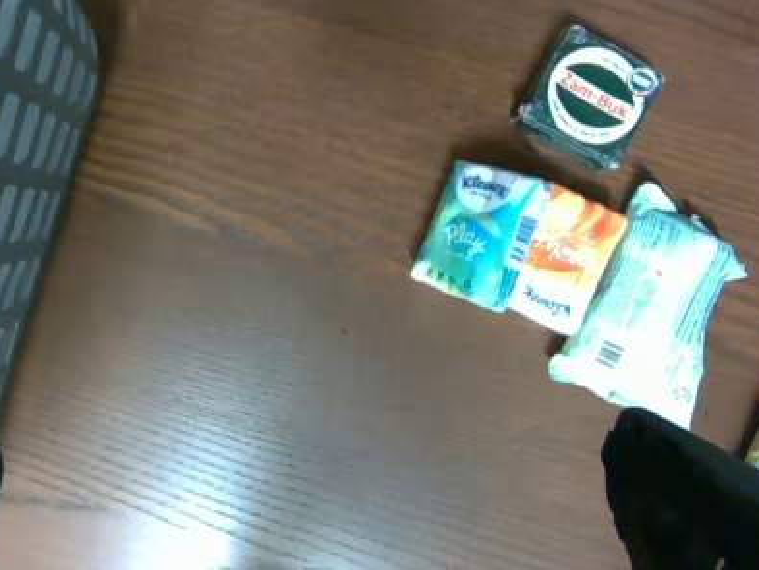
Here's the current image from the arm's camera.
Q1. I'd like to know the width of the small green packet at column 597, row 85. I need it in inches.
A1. 2.4 in

